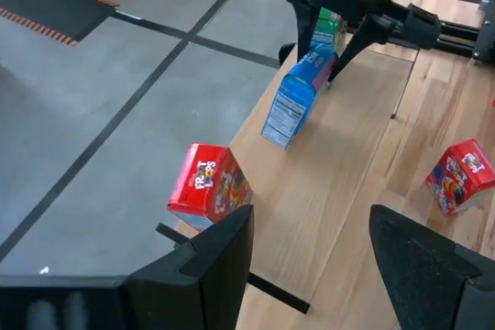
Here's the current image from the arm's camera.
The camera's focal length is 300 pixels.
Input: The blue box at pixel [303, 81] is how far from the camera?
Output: 29.9 cm
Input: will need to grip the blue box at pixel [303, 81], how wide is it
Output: 3.9 cm
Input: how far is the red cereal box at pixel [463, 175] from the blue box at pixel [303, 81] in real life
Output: 27.9 cm
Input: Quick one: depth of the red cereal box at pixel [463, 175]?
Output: 41.8 cm
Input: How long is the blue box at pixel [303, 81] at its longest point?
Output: 13.1 cm
